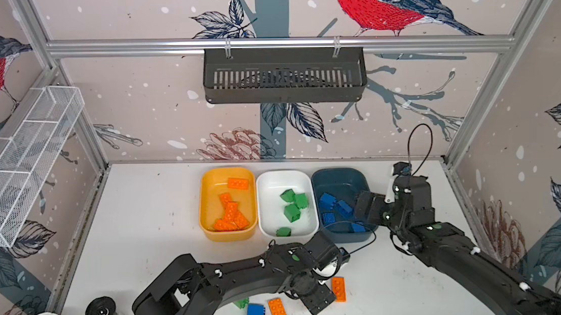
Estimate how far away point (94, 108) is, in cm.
110.5
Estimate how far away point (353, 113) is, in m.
1.152
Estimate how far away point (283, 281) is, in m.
0.626
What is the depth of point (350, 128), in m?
1.192
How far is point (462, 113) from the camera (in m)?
1.137
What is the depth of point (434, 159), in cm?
128.1
